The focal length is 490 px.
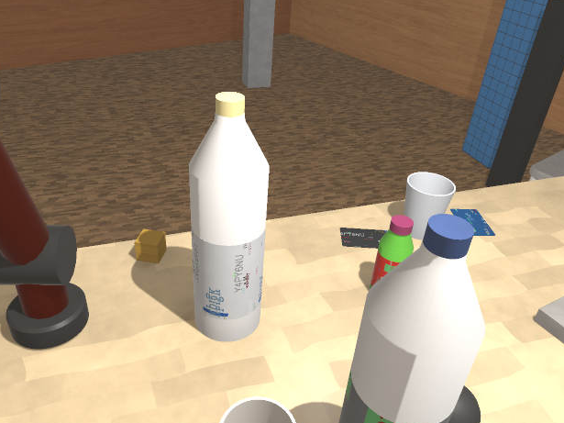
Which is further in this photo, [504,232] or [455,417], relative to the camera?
[504,232]

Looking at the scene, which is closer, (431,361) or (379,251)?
(431,361)

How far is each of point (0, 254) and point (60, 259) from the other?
0.061m

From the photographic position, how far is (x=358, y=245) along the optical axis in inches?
32.40

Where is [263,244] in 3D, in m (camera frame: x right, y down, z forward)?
(-0.022, 0.039, 0.587)

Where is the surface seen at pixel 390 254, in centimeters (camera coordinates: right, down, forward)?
(14.7, 5.8, 66.6)

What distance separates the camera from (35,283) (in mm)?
559

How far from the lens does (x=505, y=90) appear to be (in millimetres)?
2343

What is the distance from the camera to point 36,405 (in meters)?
0.538

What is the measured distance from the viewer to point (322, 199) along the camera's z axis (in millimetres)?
2158

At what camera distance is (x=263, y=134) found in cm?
268.8

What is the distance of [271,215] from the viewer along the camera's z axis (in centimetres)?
202.8

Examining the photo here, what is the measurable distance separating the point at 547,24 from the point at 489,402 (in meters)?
1.838

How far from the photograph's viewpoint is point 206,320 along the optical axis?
0.619 metres

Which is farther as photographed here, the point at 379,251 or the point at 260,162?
the point at 379,251

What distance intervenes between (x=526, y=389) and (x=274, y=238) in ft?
1.382

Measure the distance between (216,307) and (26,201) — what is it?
0.799 feet
